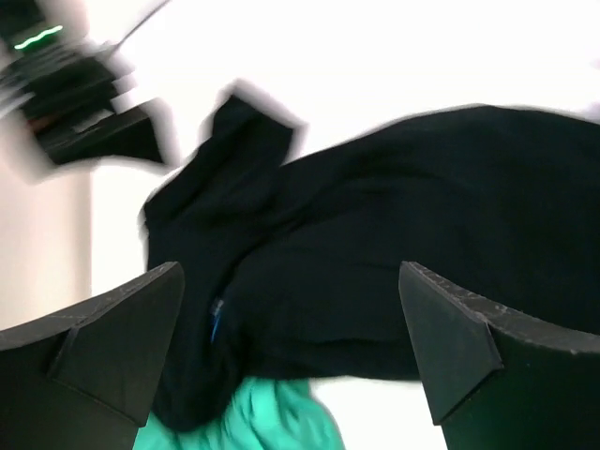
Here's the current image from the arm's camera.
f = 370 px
Q1. Find out if the spot at pixel (226, 208) is farther than 20cm from the camera
A1. yes

Q2. Of the spot at pixel (467, 330) and the spot at pixel (514, 70), which is a longer way from the camera?
A2. the spot at pixel (514, 70)

Q3. From the camera, how far is the spot at pixel (550, 232)?
A3. 22.3cm

Q4. Is it the spot at pixel (565, 65) or the spot at pixel (121, 412) that's farther from the camera?
A4. the spot at pixel (565, 65)

